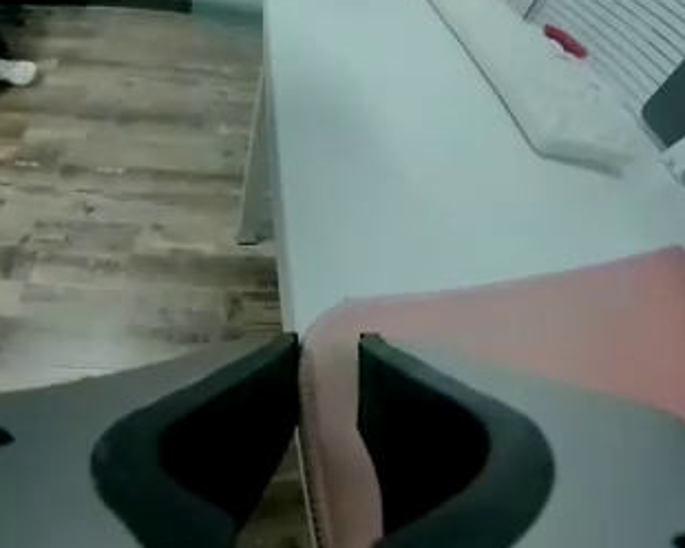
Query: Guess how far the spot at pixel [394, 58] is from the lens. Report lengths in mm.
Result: 230
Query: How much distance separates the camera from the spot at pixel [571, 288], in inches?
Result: 6.8
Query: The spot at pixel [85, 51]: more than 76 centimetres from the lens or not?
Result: Yes.
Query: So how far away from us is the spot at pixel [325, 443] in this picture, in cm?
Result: 10.9
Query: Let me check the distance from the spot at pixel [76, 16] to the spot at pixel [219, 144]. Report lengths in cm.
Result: 117.1
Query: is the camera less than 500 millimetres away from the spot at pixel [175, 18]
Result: No.
